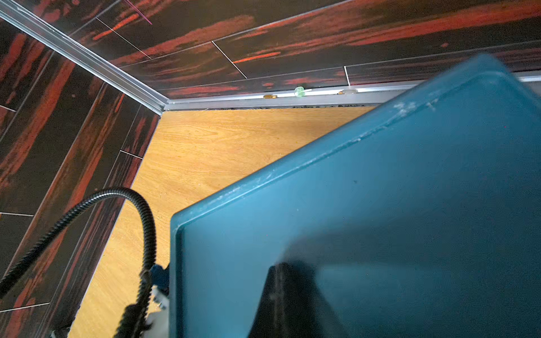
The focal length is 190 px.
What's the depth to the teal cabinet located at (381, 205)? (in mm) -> 81 millimeters.
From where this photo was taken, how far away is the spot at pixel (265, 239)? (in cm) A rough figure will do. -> 10 centimeters.
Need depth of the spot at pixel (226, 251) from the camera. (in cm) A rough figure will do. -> 11 centimeters.
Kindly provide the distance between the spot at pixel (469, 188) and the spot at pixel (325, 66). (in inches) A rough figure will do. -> 13 inches.
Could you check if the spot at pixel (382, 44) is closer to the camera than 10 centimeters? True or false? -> False.
